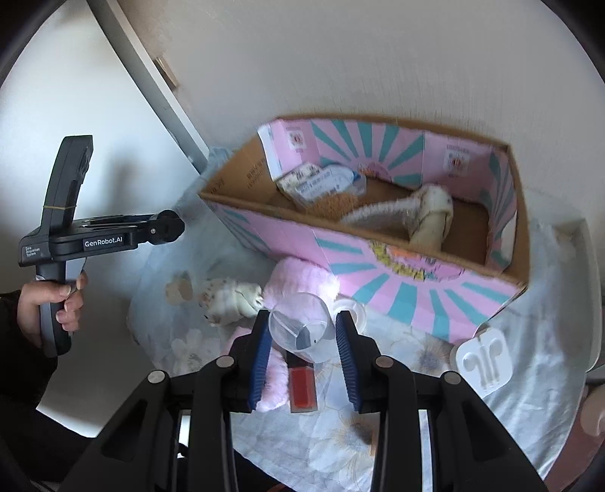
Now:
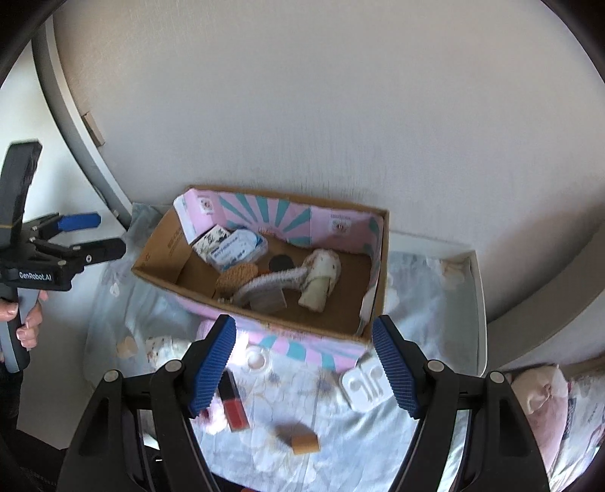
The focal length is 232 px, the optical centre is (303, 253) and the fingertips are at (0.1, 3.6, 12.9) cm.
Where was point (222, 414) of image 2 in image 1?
[284, 386]
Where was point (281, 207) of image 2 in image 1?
[389, 135]
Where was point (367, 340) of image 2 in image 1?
[519, 282]
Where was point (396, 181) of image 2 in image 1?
[514, 113]
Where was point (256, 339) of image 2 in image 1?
[350, 289]
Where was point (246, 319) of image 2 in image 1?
[350, 240]
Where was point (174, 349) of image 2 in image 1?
[237, 292]
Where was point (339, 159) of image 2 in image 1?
[453, 82]
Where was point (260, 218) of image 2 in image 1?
[361, 152]
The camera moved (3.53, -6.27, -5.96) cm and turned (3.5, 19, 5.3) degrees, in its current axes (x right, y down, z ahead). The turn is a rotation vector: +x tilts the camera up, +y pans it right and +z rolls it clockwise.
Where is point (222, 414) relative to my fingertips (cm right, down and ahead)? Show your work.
Match in image 1: (284, 386)
Lens distortion: too large to triangulate
Depth ~ 21.5 cm
Right of the camera ~ -9.6 cm
Down from the camera ~ 19.3 cm
From the fingertips = (right, down, depth) - fingertips = (-9.6, 19.3, 21.5) - (0.1, 3.6, 12.9) = (-9.7, 15.7, 8.6) cm
Between the fingers? no
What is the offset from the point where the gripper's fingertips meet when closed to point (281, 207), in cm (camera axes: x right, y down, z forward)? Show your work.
Match in image 1: (389, 135)
Lens distortion: too large to triangulate
Depth ~ 31.4 cm
Right of the camera = (x - centre x) * depth / focal length = (281 - 303) * 31.4 / 232 = -3.0 cm
Down from the camera = (y - centre y) * depth / focal length = (207 - 253) * 31.4 / 232 = -6.2 cm
From the fingertips = (right, down, depth) - fingertips = (-3.0, -6.2, 31.4) - (0.1, 3.6, 12.9) = (-3.1, -9.8, 18.5) cm
Between the fingers? no
